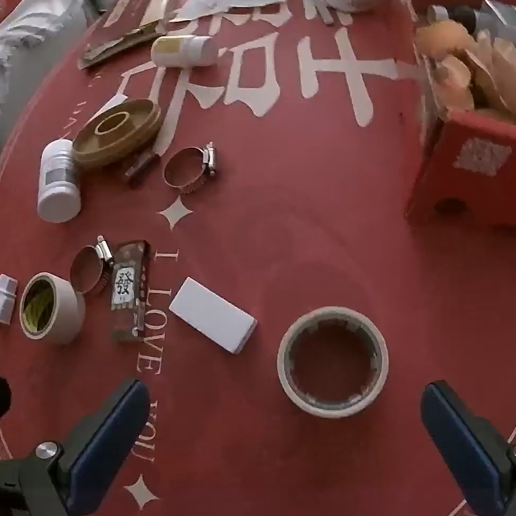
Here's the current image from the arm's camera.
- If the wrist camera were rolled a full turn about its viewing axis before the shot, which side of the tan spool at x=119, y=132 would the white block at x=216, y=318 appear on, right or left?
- right
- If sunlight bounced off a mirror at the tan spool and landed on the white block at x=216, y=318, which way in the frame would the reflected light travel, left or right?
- right
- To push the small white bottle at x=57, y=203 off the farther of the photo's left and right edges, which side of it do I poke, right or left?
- left
